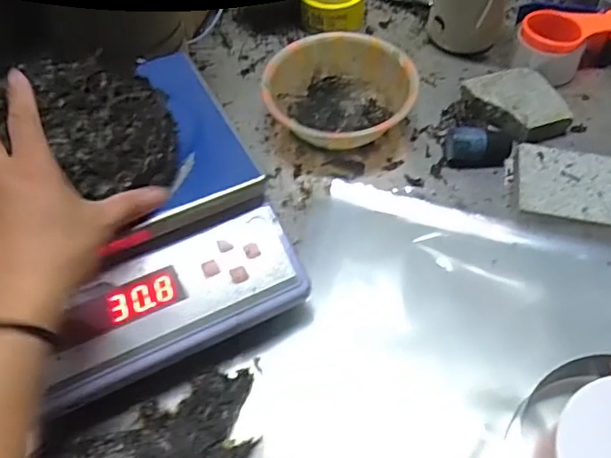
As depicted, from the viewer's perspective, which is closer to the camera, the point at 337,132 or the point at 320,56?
the point at 337,132

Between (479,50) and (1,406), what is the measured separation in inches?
28.34

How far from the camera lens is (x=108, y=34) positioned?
68.3cm

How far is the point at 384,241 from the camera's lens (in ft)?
1.919

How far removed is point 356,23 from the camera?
2.638ft

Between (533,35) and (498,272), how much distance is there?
1.193ft

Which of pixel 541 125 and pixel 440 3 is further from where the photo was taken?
pixel 440 3

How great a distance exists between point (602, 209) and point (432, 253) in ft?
0.619

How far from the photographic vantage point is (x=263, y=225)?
51.5cm

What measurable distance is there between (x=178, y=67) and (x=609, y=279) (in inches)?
19.75

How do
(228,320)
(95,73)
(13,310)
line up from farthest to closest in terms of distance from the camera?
(95,73) → (228,320) → (13,310)

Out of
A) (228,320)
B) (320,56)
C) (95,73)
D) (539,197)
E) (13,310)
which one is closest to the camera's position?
(13,310)

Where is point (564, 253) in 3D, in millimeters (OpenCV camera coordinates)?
(269, 25, 569)

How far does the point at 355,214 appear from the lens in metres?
0.597

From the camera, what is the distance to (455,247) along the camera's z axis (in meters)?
0.575

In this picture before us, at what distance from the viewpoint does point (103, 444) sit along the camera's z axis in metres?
0.461

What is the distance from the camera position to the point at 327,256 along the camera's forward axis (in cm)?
58.6

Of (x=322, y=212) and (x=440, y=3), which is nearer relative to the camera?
(x=322, y=212)

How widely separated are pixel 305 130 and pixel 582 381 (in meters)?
0.384

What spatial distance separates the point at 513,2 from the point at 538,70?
217mm

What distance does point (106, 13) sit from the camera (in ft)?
2.225

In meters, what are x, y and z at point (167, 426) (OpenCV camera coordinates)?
(-0.113, 0.162, 0.458)

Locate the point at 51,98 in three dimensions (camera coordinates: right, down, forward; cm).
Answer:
(-23.2, -12.0, 51.6)
